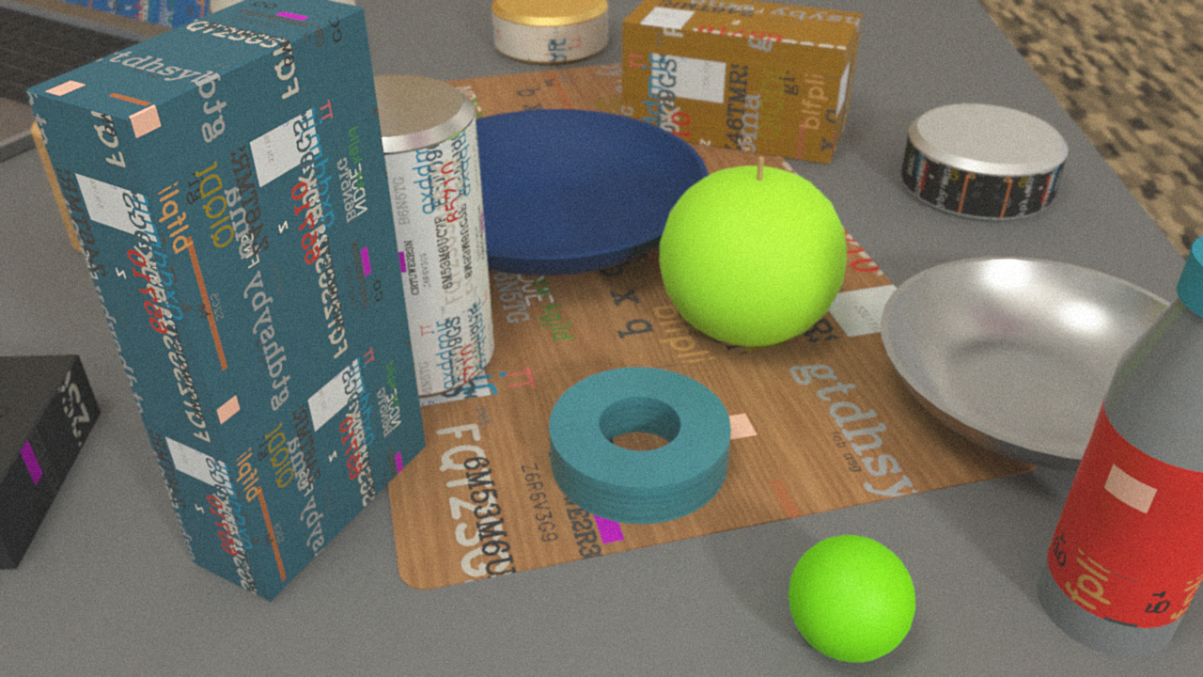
Prompt: How far into the scene is the box located at 247,272, counting from the camera? Tell me briefly.
Response: Approximately 30.1 cm.

Prompt: Range to the bowl located at 1015,350? Tell me briefly.
Response: 46.4 cm.

Prompt: How far does the box located at 247,272 sit from the bowl located at 1015,350? Tell me briefly.
Response: About 33.2 cm.

Prompt: depth of the spot at 20,492
Tell me briefly.
Response: 37.3 cm, roughly.

